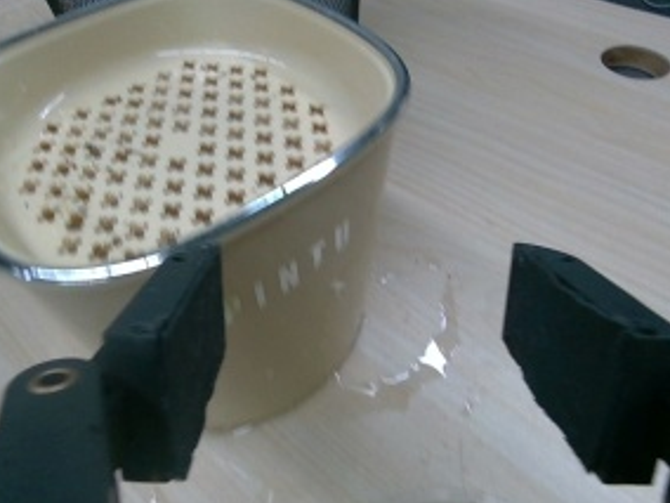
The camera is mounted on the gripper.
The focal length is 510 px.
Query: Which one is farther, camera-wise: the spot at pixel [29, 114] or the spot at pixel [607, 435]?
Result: The spot at pixel [29, 114].
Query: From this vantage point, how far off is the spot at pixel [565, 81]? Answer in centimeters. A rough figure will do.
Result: 38 cm.
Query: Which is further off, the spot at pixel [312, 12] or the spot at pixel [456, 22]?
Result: The spot at pixel [456, 22].
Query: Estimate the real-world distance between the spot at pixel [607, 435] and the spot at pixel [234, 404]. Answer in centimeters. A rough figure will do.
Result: 15 cm.
